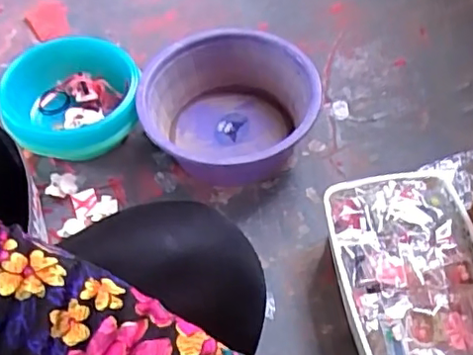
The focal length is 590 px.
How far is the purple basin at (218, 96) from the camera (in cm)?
97.0
